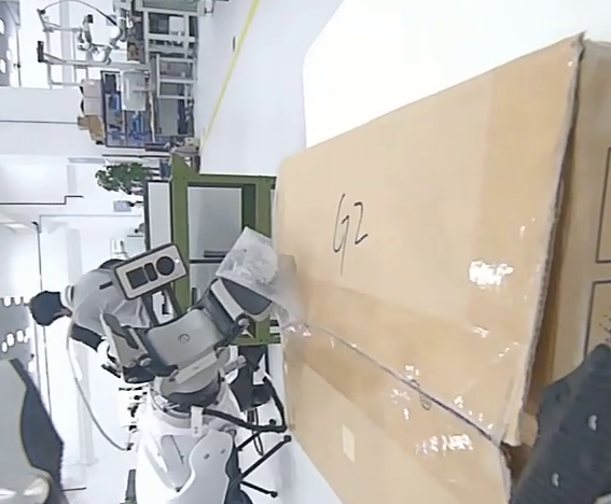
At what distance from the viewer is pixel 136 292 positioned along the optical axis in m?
0.441

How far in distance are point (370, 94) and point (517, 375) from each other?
1.731ft

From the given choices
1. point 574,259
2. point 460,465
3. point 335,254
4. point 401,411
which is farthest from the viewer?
point 335,254

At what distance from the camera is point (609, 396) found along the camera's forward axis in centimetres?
7.6

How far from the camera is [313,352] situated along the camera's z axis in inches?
14.71

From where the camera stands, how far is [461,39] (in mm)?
469

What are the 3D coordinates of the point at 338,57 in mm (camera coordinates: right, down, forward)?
(41, -254, 730)

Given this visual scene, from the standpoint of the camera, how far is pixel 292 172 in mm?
418

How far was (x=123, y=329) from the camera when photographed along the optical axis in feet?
1.279

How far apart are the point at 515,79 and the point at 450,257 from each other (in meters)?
0.067

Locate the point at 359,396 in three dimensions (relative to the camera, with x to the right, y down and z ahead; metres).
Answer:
(0.030, 0.086, 0.294)

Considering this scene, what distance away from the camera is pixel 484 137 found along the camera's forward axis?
182 mm

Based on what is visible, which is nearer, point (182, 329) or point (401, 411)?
point (401, 411)

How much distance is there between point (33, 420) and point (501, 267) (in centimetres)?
14.7

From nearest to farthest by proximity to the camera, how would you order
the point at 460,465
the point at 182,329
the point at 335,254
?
the point at 460,465
the point at 335,254
the point at 182,329

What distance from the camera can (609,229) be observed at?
0.160 m

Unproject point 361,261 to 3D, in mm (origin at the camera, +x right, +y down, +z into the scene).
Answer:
(29, 7, 288)

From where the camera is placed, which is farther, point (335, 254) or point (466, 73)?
point (466, 73)

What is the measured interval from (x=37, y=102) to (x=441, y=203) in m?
6.565

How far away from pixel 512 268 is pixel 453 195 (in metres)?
0.042

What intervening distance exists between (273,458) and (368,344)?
10.975 feet

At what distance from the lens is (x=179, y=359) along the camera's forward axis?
399 mm

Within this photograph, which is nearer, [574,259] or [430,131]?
[574,259]
